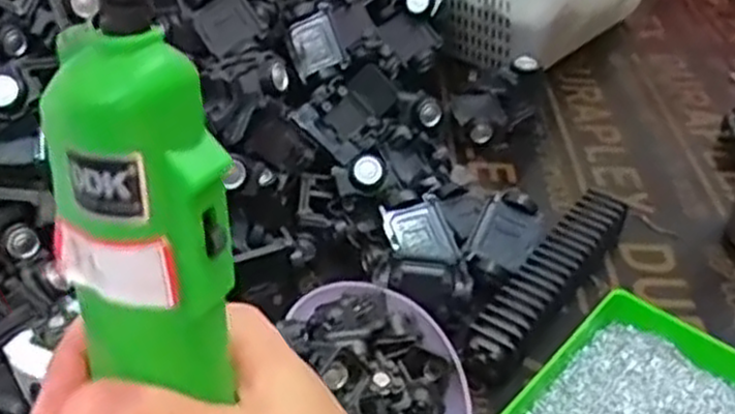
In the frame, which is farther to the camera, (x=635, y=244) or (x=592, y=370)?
(x=635, y=244)

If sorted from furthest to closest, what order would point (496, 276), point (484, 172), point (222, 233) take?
point (484, 172)
point (496, 276)
point (222, 233)

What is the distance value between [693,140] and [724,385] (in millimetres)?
309

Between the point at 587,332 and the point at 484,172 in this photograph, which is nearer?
the point at 587,332

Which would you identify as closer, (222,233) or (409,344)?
(222,233)

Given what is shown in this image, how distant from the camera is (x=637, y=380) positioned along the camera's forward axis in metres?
0.422

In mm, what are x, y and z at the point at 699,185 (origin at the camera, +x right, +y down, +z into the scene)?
(262, -17, 620)

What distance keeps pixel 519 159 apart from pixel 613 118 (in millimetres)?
108

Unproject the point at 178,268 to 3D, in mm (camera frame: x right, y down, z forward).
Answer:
(-46, 15, 190)

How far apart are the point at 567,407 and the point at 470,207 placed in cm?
18.2

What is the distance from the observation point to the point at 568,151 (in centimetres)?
64.8

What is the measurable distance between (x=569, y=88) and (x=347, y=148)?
0.899 feet

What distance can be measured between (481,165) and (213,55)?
22.6cm

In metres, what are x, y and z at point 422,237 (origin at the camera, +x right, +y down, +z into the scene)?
(0.035, 0.020, 0.504)

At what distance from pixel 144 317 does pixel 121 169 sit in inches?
1.56

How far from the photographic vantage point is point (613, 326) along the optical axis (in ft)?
1.507

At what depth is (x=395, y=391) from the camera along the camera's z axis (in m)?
0.395

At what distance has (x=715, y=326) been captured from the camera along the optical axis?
501 mm

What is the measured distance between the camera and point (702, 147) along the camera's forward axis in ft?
2.178

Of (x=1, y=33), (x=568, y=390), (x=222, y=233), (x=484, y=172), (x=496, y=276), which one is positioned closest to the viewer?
(x=222, y=233)

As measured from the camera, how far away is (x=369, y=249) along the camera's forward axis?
0.510 metres

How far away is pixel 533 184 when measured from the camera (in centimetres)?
61.6

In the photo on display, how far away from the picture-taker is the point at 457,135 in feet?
2.122
